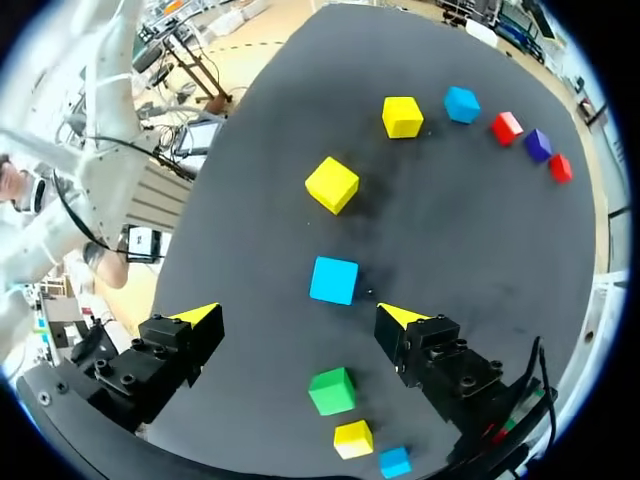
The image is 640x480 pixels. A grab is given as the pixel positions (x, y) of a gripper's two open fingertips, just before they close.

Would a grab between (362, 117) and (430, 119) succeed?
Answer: Yes

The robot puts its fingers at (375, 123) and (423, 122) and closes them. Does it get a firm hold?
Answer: Yes

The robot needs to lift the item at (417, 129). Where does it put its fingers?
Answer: [[370, 122], [427, 124]]

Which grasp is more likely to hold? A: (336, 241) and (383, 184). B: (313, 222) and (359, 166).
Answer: B

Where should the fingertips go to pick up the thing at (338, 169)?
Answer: [[308, 171], [360, 213]]

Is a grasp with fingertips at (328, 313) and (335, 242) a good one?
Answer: Yes

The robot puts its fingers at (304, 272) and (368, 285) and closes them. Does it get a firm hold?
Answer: Yes

